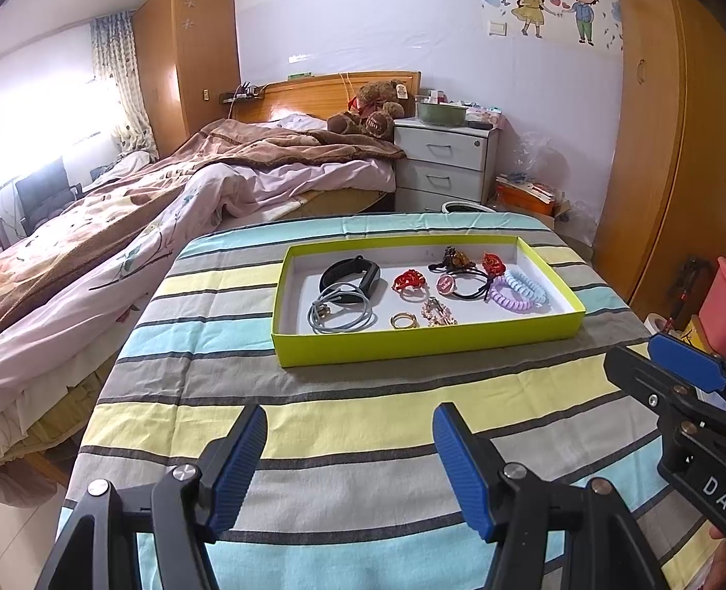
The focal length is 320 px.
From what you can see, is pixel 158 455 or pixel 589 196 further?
pixel 589 196

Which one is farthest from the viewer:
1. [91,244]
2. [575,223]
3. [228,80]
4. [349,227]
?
[228,80]

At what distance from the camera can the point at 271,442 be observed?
0.619 ft

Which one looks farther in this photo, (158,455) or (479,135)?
(479,135)

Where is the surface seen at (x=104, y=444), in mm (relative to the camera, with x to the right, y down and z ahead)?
(-204, 112, 166)

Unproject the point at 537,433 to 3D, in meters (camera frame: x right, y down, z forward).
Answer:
(0.126, 0.095, 0.186)

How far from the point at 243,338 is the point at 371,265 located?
147mm

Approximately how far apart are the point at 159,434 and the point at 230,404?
6.3 cm

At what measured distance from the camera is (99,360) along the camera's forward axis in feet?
1.532

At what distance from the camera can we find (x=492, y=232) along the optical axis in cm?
43.8

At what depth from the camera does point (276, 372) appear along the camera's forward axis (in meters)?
0.239

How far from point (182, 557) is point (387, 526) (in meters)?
0.140

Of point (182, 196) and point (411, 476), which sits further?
point (182, 196)

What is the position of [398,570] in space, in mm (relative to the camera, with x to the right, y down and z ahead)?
(21, 145, 121)

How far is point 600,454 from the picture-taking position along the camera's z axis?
0.532 feet

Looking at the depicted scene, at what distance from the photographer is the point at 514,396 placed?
0.215m

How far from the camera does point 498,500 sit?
0.208 feet

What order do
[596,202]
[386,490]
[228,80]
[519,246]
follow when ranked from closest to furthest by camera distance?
[386,490]
[519,246]
[596,202]
[228,80]

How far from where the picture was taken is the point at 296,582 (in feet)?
0.371

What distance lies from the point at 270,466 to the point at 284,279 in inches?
7.10

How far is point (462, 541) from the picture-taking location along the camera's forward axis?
0.132m

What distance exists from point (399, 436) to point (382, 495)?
0.043 metres

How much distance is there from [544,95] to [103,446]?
185.6 centimetres
